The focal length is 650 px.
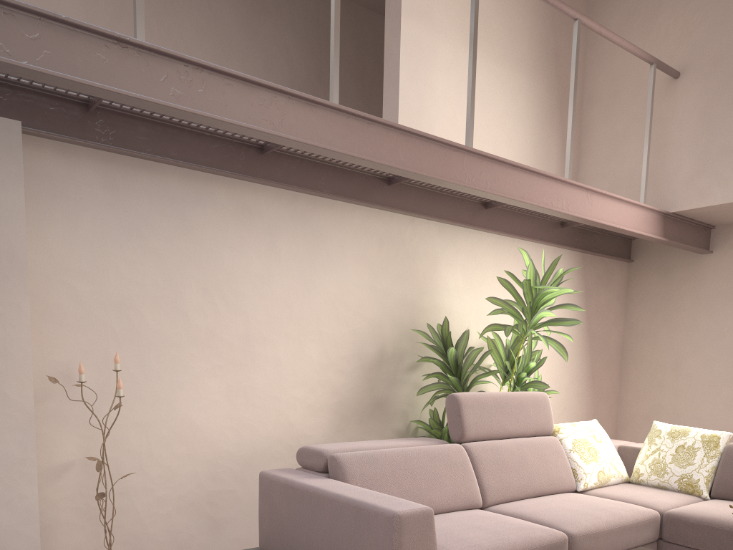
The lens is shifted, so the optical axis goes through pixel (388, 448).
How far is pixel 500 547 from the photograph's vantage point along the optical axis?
2598 mm

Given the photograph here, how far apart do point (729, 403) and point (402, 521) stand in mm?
4013

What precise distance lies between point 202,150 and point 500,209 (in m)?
2.22

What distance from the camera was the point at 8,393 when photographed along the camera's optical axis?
8.89 feet

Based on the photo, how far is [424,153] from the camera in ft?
10.8

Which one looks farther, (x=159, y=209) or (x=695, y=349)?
(x=695, y=349)

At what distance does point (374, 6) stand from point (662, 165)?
3050mm

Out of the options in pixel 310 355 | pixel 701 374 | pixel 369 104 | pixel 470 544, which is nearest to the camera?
pixel 470 544

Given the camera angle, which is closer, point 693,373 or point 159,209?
point 159,209

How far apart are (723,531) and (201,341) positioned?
277 cm

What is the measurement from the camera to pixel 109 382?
123 inches

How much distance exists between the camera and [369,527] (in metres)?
2.32

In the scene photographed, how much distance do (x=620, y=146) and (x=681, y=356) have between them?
5.74ft

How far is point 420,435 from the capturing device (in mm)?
4443

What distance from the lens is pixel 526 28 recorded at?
4749mm

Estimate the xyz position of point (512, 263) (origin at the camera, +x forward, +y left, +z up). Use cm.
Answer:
(481, -92, 137)

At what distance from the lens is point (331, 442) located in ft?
13.1

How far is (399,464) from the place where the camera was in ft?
9.82

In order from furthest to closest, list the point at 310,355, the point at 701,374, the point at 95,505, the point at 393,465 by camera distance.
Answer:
1. the point at 701,374
2. the point at 310,355
3. the point at 95,505
4. the point at 393,465

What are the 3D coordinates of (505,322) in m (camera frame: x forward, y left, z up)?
(4.84, -0.87, 0.94)

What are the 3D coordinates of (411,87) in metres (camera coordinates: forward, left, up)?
(4.17, -0.15, 2.32)

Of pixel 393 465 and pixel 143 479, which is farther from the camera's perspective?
pixel 143 479

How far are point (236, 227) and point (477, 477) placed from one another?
5.99 feet
